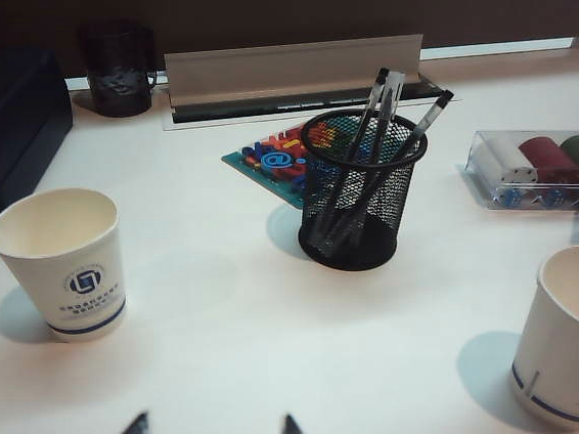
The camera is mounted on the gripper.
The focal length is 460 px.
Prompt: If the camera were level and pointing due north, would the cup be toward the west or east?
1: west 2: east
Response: 1

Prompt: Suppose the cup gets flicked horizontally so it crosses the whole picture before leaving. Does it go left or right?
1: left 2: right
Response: 2

